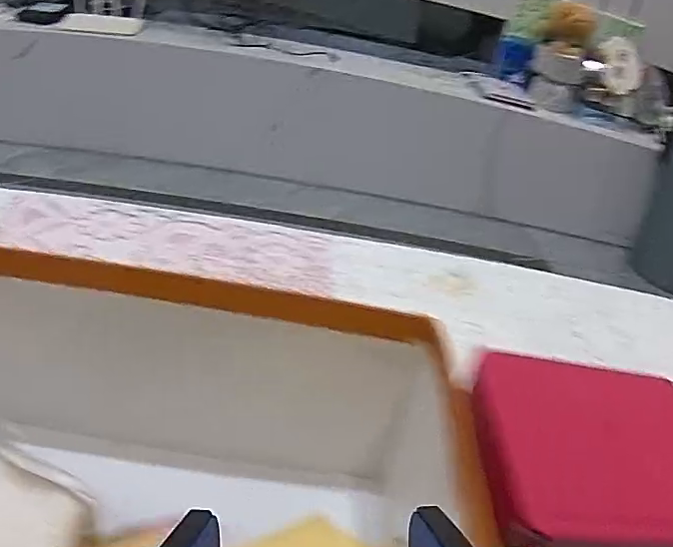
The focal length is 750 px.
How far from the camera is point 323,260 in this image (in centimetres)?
64.7

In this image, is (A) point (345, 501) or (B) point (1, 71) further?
(B) point (1, 71)

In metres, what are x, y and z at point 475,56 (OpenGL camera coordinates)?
(0.397, 0.624, -2.049)

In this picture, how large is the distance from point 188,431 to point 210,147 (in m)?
1.51

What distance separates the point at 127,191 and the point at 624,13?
4.703ft

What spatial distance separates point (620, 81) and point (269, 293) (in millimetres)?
1856

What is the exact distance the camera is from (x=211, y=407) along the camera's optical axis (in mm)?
381

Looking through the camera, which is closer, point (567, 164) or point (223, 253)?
point (223, 253)

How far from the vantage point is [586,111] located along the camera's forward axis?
1895 mm

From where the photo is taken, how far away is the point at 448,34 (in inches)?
78.91

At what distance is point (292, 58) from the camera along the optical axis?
5.835ft

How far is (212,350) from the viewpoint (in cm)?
36.5

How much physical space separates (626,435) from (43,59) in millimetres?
1734

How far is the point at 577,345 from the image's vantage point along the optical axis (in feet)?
2.02

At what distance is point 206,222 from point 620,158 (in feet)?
4.93

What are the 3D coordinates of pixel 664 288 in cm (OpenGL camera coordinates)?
(85.9, -2.6, -182.6)

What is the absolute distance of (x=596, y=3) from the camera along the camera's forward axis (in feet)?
6.27

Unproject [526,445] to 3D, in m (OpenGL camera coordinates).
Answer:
(0.077, -0.068, -0.288)

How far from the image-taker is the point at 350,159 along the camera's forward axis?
185.9 cm

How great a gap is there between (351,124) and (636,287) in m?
0.82

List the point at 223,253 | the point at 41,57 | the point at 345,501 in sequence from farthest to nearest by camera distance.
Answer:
the point at 41,57 → the point at 223,253 → the point at 345,501

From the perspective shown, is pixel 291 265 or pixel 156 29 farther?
pixel 156 29

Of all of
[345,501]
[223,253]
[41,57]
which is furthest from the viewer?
[41,57]
